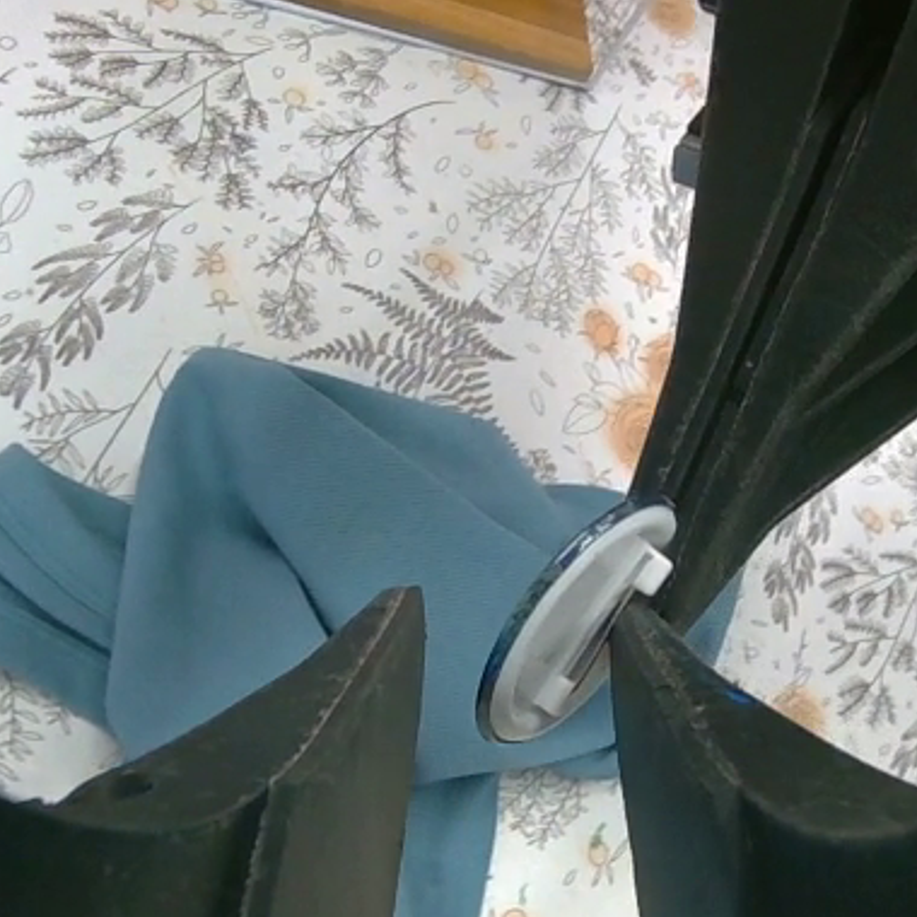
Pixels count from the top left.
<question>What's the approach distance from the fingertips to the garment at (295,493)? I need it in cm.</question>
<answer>Roughly 10.7 cm.</answer>
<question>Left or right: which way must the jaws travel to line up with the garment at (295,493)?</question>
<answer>Hmm, left.</answer>
